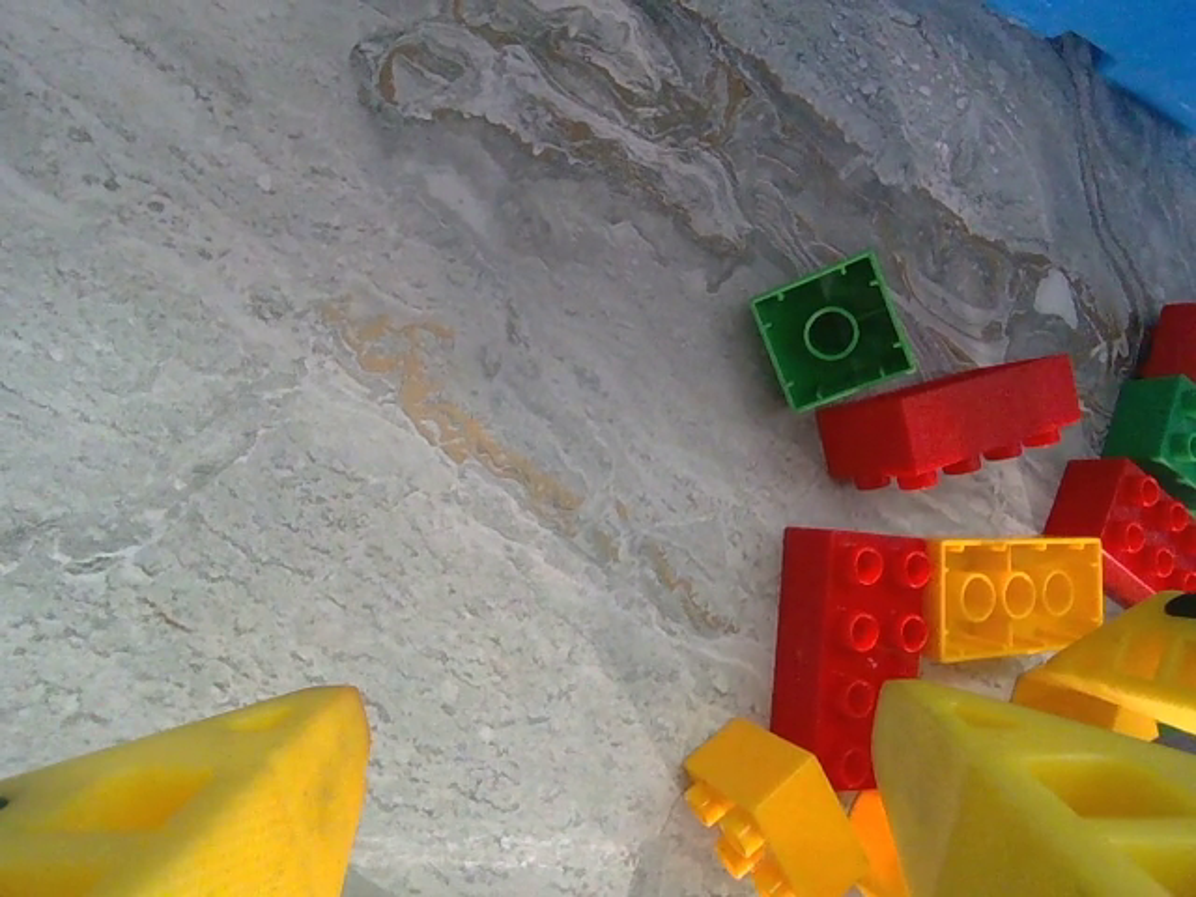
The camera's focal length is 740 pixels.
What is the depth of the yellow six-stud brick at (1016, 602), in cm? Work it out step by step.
Real size ≈ 3.2 cm
Edges: (1016, 539), (1016, 654)
Size in pixels = 654 - 539 = 115 px
Distance = focal length * real size / size in pixels = 740 * 3.2 / 115 = 20.6 cm
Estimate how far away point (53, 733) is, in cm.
13.3
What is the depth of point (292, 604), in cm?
15.0
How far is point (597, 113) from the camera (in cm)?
18.2
